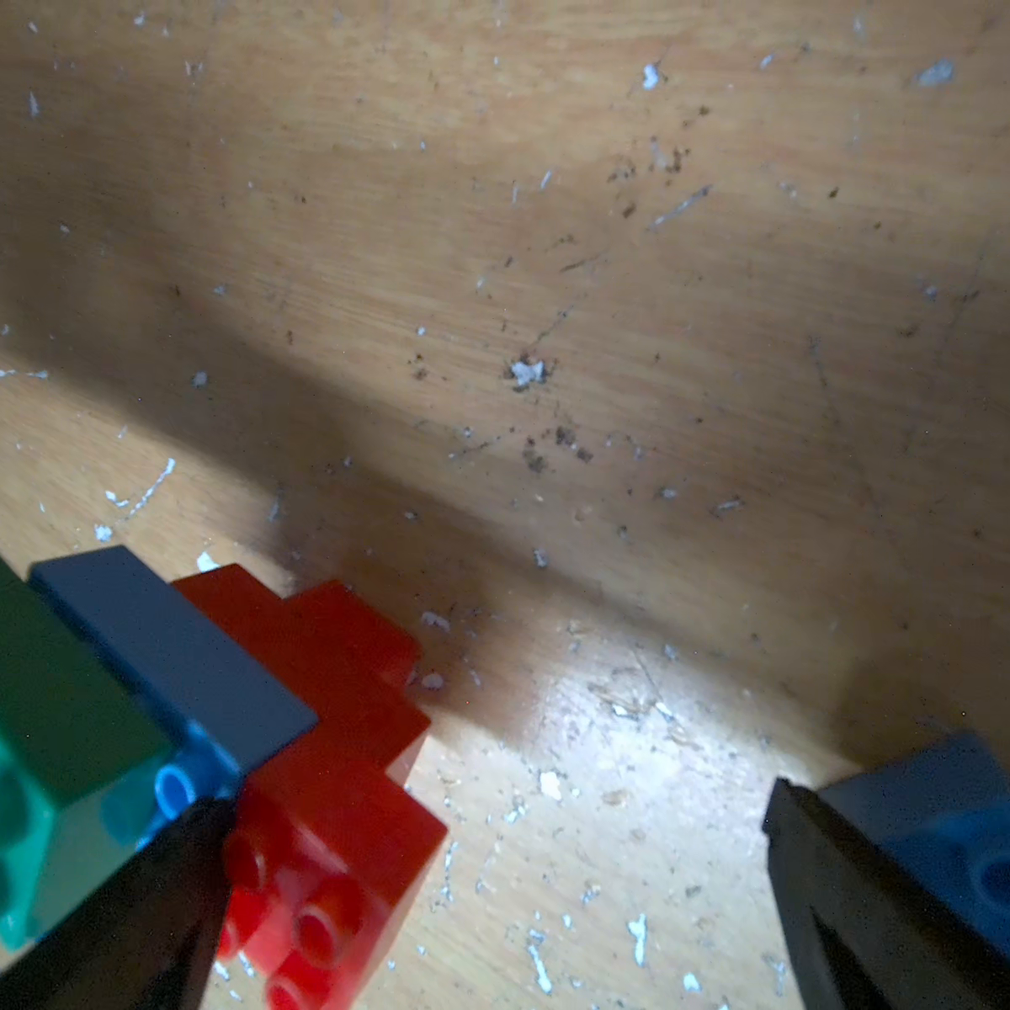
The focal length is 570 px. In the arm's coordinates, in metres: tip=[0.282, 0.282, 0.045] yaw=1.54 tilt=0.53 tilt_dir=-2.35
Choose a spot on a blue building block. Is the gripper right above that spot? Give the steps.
Blue building block: at (228, 713)
Going straight down, the gripper lands at: (554, 720)
Offset right in the image ≈ -0.041 m
Offset up in the image ≈ 0.018 m
Image right, in the arm's axes = (cos(yaw), sin(yaw)) = (cos(1.54), sin(1.54)) = (0.031, 1.000)
Image up, in the arm's axes = (-sin(yaw), cos(yaw)) = (-1.000, 0.031)
Move = offset right · image right + offset up · image up = -0.041 · (0.031, 1.000) + 0.018 · (-1.000, 0.031) = (-0.019, -0.040) m
Goal = tip + move = (0.282, 0.282) + (-0.019, -0.040) = (0.263, 0.242) m
Length of the move = √((-0.019)² + (-0.040)²) = 0.044 m
Lined up (within 0.02 m)? 0.044 ≥ 0.02, so no
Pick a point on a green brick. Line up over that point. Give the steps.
Green brick: at (26, 766)
Going straight down, the gripper lands at: (554, 720)
Offset right in the image ≈ -0.054 m
Offset up in the image ≈ 0.017 m (measured parallel to the ground, though from here the point appears below the landing spot)
Image right, in the arm's axes = (cos(yaw), sin(yaw)) = (cos(1.54), sin(1.54)) = (0.031, 1.000)
Image up, in the arm's axes = (-sin(yaw), cos(yaw)) = (-1.000, 0.031)
Move = offset right · image right + offset up · image up = -0.054 · (0.031, 1.000) + 0.017 · (-1.000, 0.031) = (-0.019, -0.053) m
Goal = tip + move = (0.282, 0.282) + (-0.019, -0.053) = (0.263, 0.229) m
Length of the move = √((-0.019)² + (-0.053)²) = 0.056 m
Already lined up (within 0.02 m)? 0.056 ≥ 0.02, so no
